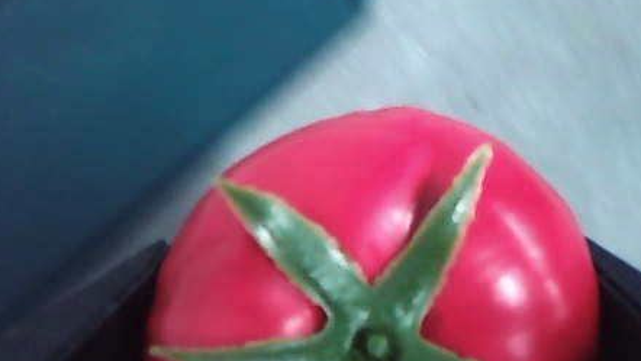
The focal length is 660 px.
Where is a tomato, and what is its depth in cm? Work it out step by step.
Position in the image: (379, 281)
Opposite edges: (160, 276), (595, 276)
Size in pixels = 595 - 160 = 435 px
Actual size ≈ 6.9 cm
Depth = focal length × actual size / size in pixels = 660 × 6.9 / 435 = 10.5 cm
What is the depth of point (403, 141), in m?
0.11
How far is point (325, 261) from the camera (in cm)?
9.6
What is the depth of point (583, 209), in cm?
32.5
